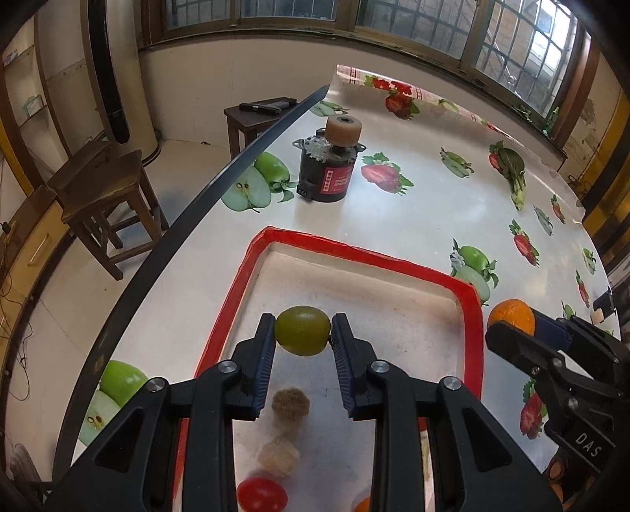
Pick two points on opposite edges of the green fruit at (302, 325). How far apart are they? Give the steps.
Actual span ≈ 2.5 cm
Endpoints: (299, 356), (305, 305)
Span in the image = √((305 − 299)² + (356 − 305)²) = 51 px
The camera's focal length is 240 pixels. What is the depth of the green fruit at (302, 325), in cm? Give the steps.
Depth = focal length × actual span ÷ span in the image = 240 × 2.5 ÷ 51 = 11.8 cm
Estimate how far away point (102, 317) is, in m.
0.83
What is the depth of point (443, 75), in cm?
75.7
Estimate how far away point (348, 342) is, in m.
0.09
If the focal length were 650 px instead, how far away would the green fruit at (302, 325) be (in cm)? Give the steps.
Depth = focal length × actual span ÷ span in the image = 650 × 2.5 ÷ 51 = 31.9 cm
